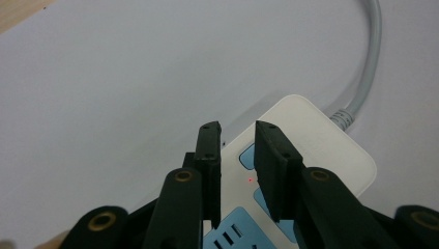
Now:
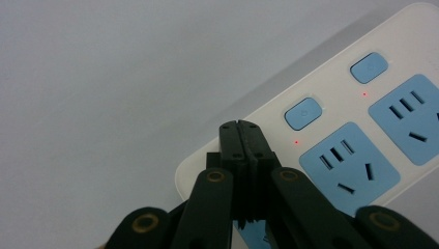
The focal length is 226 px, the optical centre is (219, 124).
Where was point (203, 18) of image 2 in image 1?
[133, 106]
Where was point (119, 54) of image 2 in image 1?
[60, 144]
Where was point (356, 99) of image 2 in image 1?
[244, 184]
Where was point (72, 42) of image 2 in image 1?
[19, 135]
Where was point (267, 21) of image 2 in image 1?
[187, 105]
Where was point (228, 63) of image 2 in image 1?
[154, 147]
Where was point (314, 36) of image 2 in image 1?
[226, 116]
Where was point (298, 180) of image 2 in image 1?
on the gripper
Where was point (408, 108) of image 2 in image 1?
hidden
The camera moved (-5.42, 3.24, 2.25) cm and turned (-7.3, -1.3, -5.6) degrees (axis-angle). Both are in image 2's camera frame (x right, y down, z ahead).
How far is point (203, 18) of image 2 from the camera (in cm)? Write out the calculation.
In image 1: (133, 106)
Lens distortion: small
Corrected for the turn = (133, 106) rotated by (7.3, 1.3, 5.6) degrees = (141, 69)
Disparity in x = 141 − 203 = -62 px
Pixels from centre = 141 − 219 = -78 px
Depth = (focal length × move right − pixels from centre × move ahead) ÷ disparity = (226 × (-5.42) − (-78) × 2.25) ÷ (-62) = (-1224.92 − (-175.5)) ÷ (-62) = -1049.42 ÷ (-62) = 16.9 cm
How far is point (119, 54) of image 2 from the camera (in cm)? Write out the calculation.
In image 1: (60, 144)
Lens distortion: small
Corrected for the turn = (60, 144) rotated by (7.3, 1.3, 5.6) degrees = (68, 100)
Disparity in x = 68 − 119 = -51 px
Pixels from centre = 68 − 219 = -151 px
Depth = (focal length × move right − pixels from centre × move ahead) ÷ disparity = (226 × (-5.42) − (-151) × 2.25) ÷ (-51) = (-1224.92 − (-339.75)) ÷ (-51) = -885.17 ÷ (-51) = 17.4 cm
